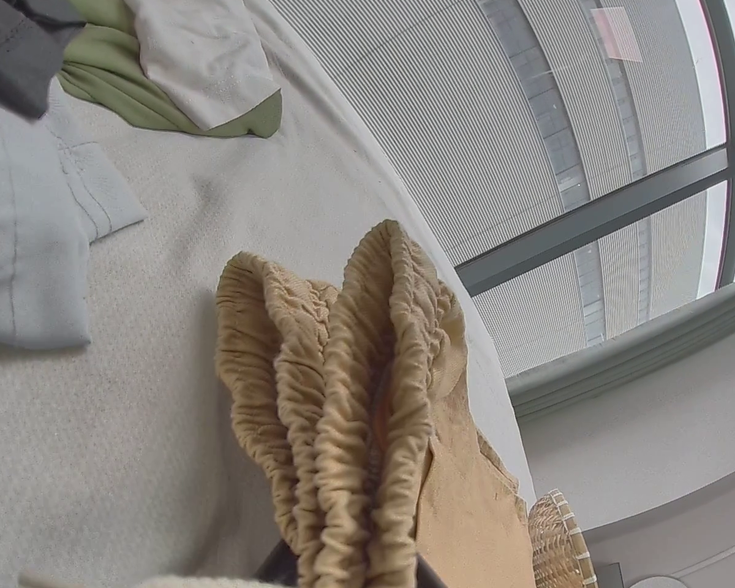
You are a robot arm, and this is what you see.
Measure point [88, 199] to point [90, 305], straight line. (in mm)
~30 millimeters
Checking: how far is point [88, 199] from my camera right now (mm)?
~67 millimeters
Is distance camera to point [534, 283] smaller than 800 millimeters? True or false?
false
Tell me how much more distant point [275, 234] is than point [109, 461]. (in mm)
~109 millimeters
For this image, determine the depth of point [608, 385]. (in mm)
~1591 millimeters
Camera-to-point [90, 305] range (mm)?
~64 millimeters
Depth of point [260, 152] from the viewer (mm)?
~189 millimeters
